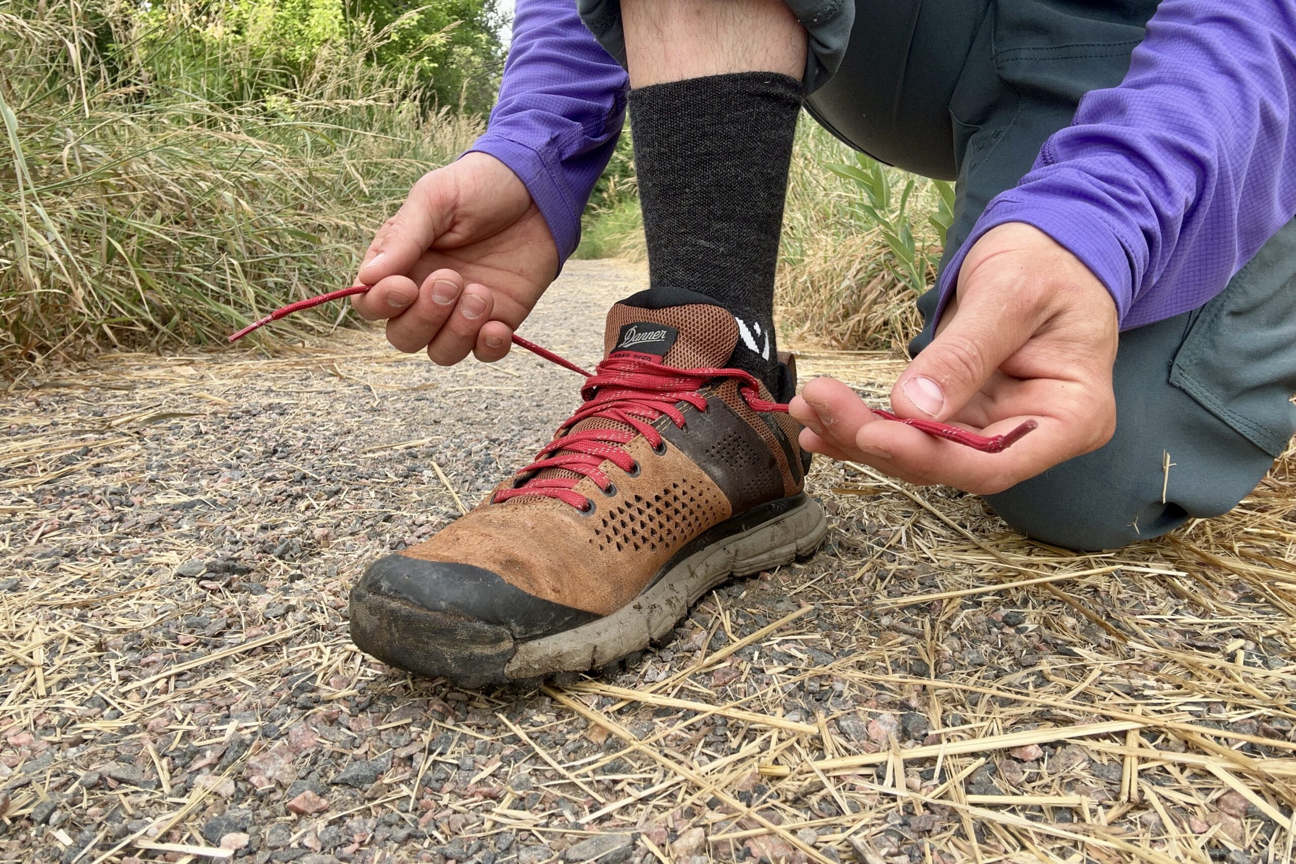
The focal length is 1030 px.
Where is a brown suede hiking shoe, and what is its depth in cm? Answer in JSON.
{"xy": [608, 515], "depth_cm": 57.6}
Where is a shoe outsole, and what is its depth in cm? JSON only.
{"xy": [589, 640], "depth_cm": 53.9}
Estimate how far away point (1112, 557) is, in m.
0.696
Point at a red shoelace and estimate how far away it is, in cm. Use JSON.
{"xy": [638, 408], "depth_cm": 62.6}
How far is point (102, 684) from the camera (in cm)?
53.4
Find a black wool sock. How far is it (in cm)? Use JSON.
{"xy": [718, 195], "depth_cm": 62.2}
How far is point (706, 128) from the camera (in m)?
0.602
